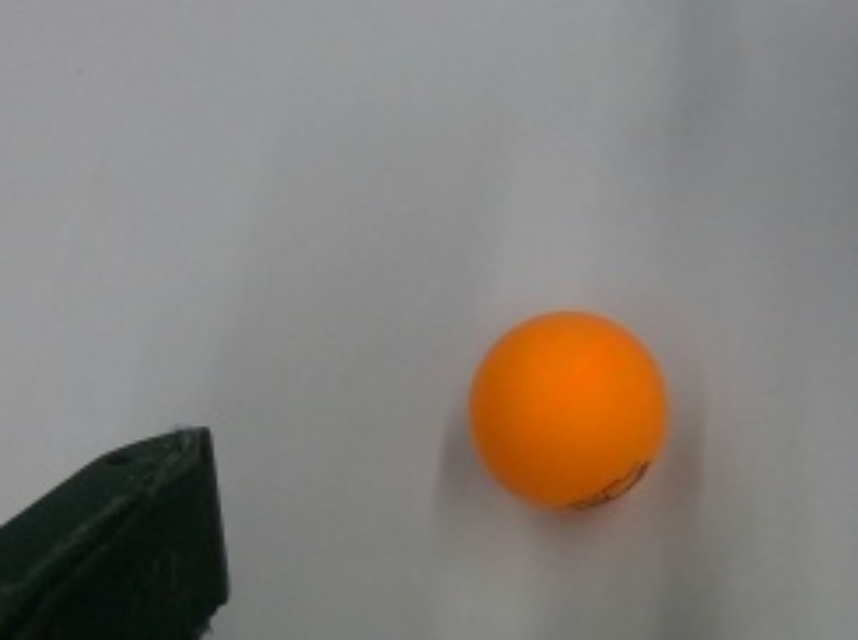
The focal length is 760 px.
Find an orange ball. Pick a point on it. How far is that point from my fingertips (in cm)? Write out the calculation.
Where the fingertips would meet: pixel (594, 449), depth ≈ 11.2 cm
Orange ball: pixel (569, 403), depth ≈ 13.4 cm
Ahead = object depth - fingertip depth = 13.4 - 11.2 = 2.2 cm
Right of the fingertips ≈ -0.2 cm
Down from the fingertips ≈ -0.7 cm
Distance = √(ahead² + right² + down²) = √(2.2² + (-0.2)² + (-0.7)²) = 2.3 cm
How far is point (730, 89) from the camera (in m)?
0.20
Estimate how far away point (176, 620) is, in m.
0.07
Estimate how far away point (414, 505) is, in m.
0.17
